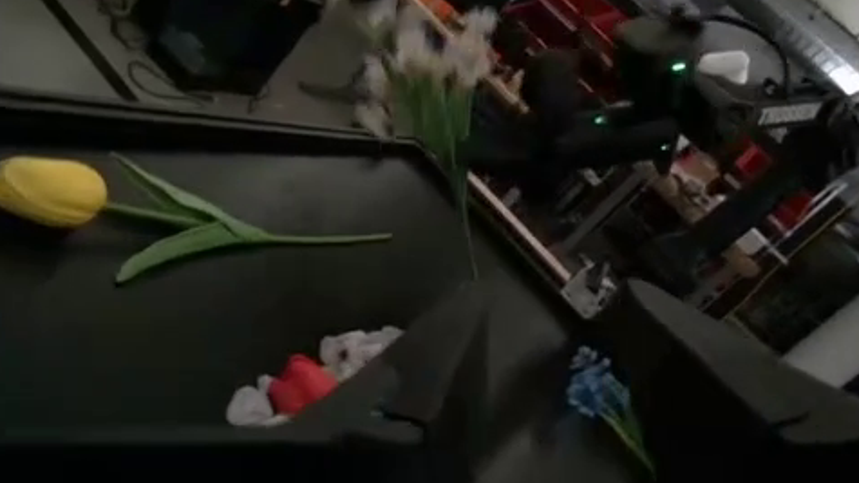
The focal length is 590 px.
**Left of the end effector or right of it, where's the stem at pixel [118, 208]? Return JSON.**
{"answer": "left"}

**How far is it, along the gripper's heading, from the fingertips to the stem at pixel [118, 208]? (Unit: metres) Return JSON.**
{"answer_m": 0.220}

**Does the broad leaf at pixel [205, 237] lie closer than 0.6m to the tips of the claw? Return JSON.**
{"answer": true}

